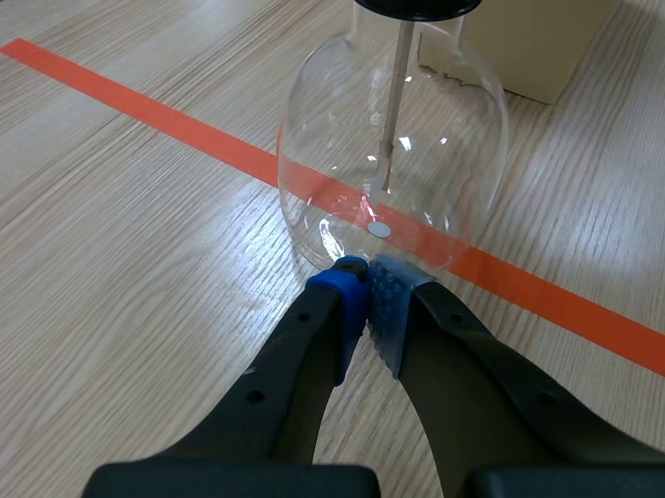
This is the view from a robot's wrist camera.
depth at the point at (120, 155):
24.0 centimetres
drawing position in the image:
not visible
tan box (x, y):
(530, 47)
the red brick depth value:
red brick not visible
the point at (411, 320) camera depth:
11.9 centimetres
